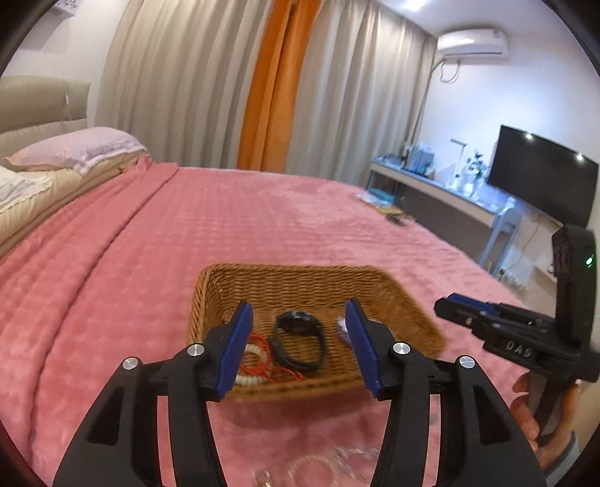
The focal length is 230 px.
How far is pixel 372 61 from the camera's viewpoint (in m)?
1.60

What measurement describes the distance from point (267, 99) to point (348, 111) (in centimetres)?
76.2

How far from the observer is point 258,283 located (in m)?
0.31

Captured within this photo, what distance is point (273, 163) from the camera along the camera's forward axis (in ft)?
6.19

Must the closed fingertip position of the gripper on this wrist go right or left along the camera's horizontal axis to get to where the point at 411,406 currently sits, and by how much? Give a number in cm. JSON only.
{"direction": "right", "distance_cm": 3.3}

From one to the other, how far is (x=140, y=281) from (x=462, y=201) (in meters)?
1.61

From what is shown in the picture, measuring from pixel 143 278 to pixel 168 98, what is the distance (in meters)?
1.78

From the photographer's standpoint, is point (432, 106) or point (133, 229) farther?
point (432, 106)

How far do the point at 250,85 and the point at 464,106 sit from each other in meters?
1.97

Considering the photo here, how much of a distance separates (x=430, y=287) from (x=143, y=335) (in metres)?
0.55

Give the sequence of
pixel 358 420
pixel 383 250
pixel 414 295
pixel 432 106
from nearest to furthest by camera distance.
pixel 358 420, pixel 414 295, pixel 383 250, pixel 432 106

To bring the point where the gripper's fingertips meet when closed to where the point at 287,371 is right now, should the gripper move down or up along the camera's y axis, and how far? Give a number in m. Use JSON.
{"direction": "down", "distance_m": 0.093}

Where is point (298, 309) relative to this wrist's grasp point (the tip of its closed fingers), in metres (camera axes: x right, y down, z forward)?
(-0.001, 0.056, 0.198)

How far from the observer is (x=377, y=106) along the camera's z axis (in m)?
1.88

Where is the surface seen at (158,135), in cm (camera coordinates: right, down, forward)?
(-114.0, -91.5, 145.3)

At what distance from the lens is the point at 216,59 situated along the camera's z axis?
1.28 metres

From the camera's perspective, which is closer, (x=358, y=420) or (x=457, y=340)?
(x=358, y=420)

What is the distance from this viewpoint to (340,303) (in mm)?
352

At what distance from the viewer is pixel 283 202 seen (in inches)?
32.10

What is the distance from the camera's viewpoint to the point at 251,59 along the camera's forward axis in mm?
1358

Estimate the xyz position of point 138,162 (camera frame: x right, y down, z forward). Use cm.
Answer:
(-81.2, -43.6, 90.5)

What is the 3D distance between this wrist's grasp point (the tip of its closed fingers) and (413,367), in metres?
0.08

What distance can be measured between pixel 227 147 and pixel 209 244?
1.53 metres

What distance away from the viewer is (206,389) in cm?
6.1

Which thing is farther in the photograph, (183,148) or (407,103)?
(407,103)

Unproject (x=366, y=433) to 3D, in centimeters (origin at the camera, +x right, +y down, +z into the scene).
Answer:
(6.9, 19.2, 17.4)

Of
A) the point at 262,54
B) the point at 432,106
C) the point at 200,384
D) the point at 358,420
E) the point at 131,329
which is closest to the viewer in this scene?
the point at 200,384
